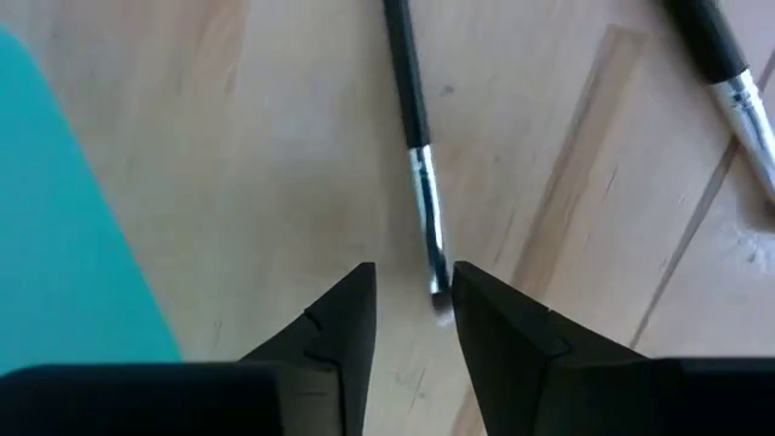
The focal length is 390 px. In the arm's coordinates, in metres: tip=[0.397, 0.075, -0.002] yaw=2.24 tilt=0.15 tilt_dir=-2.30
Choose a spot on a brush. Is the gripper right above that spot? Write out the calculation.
Brush: pixel (412, 133)
Spot straight below the gripper: (422, 276)
Gap right in the picture ≈ -0.003 m
Gap up in the picture ≈ 0.039 m
Picture right, in the arm's axes = (cos(yaw), sin(yaw)) = (cos(2.24), sin(2.24)) = (-0.620, 0.784)
Picture up, in the arm's axes = (-sin(yaw), cos(yaw)) = (-0.784, -0.620)
Move = gap right × picture right + gap up × picture up = -0.003 × (-0.620, 0.784) + 0.039 × (-0.784, -0.620) = (-0.029, -0.027) m
Goal = tip + move = (0.397, 0.075) + (-0.029, -0.027) = (0.368, 0.048) m
Distance to move = √((-0.029)² + (-0.027)²) = 0.040 m
Lined up (within 0.02 m)? 0.040 ≥ 0.02, so no
